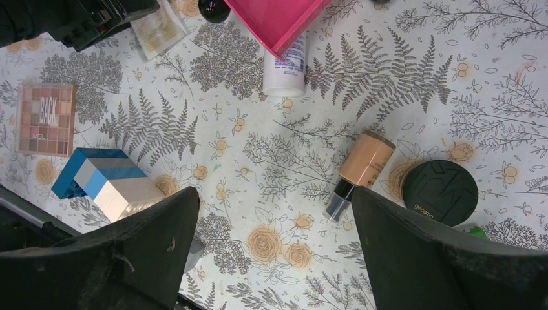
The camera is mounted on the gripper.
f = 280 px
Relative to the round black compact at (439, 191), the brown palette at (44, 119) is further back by sixteen centimetres.
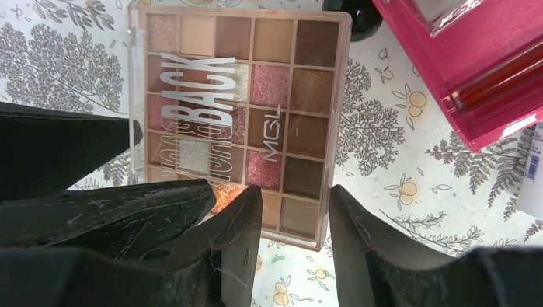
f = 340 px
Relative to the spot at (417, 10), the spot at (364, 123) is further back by six centimetres.
